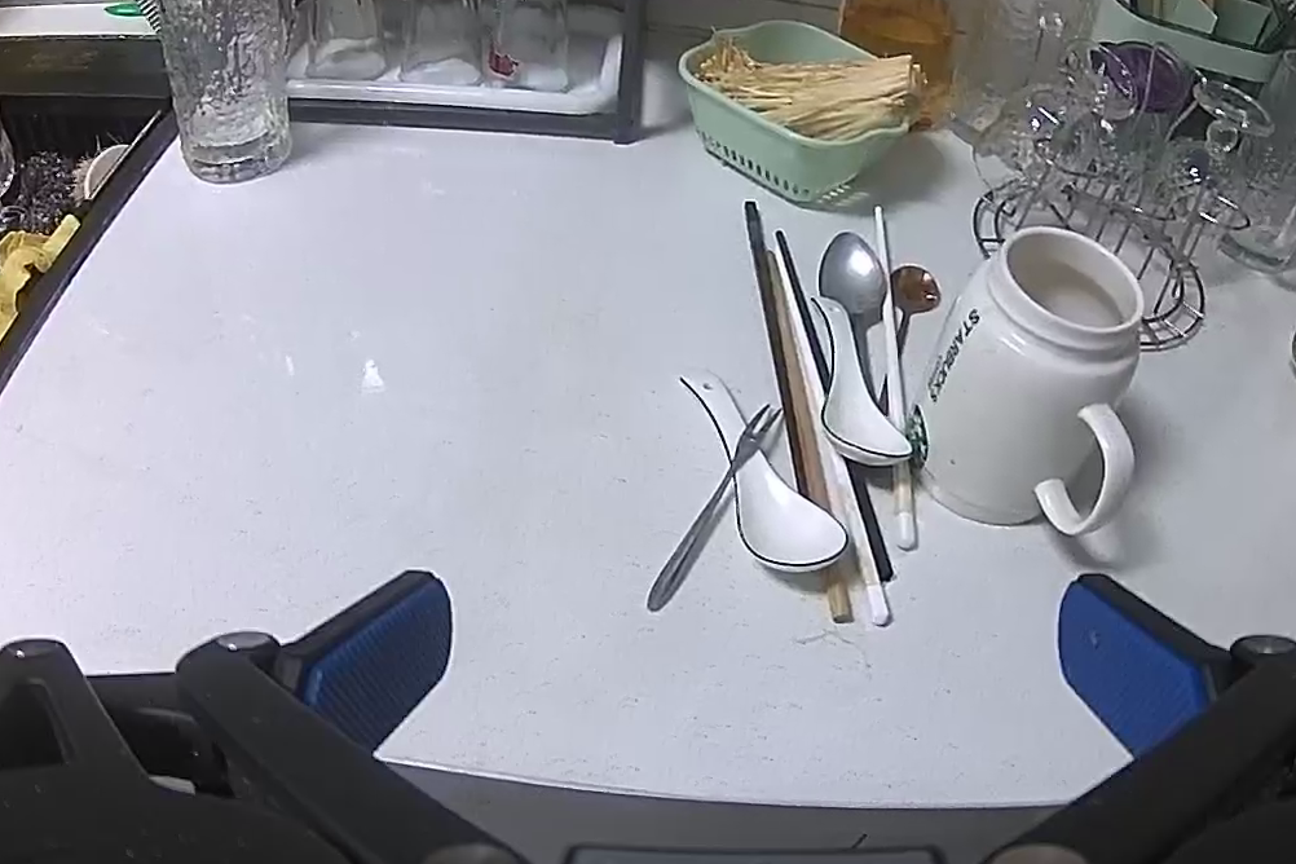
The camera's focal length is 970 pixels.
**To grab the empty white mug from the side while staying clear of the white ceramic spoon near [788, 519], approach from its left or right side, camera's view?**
right

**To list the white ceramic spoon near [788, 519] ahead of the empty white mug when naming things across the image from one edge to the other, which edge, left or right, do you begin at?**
left

